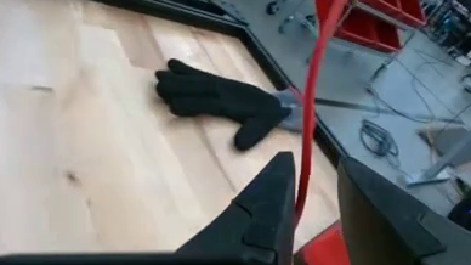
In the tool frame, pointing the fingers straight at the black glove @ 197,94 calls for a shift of 10 centimeters left and 8 centimeters down.
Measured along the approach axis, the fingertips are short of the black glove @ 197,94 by 31 centimeters.
